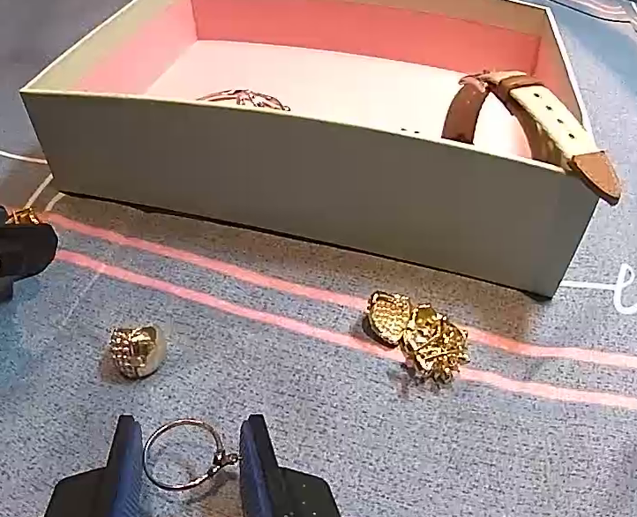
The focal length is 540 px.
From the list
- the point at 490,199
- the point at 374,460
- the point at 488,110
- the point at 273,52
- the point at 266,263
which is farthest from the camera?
the point at 273,52

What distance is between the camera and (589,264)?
0.605 ft

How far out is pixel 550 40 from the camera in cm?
22.5

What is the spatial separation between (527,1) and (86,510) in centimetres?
41.1

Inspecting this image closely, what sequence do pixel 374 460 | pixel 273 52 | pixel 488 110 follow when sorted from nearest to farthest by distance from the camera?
pixel 374 460
pixel 488 110
pixel 273 52

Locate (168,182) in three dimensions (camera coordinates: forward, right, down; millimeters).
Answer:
(186, -53, -28)

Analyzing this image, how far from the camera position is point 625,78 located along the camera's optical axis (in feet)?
0.952

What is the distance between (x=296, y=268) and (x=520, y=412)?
0.086 m

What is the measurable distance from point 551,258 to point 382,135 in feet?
0.219

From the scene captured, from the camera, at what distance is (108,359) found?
15.2 cm

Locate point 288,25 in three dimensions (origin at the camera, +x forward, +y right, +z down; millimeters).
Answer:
(282, -11, -129)

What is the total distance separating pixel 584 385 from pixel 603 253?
0.201ft

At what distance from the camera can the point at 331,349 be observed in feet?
0.521

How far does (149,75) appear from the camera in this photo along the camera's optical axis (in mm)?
259

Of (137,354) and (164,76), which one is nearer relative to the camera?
(137,354)

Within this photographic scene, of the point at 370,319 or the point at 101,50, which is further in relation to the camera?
the point at 101,50

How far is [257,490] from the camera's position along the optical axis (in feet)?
0.297

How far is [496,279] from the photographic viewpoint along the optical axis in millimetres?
175

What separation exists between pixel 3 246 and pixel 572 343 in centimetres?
18.4

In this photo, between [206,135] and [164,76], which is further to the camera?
[164,76]

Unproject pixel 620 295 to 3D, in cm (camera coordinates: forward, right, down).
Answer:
(17.2, 11.0, 1.1)

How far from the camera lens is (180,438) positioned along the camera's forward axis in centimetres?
13.5

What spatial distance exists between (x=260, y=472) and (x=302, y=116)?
0.328ft
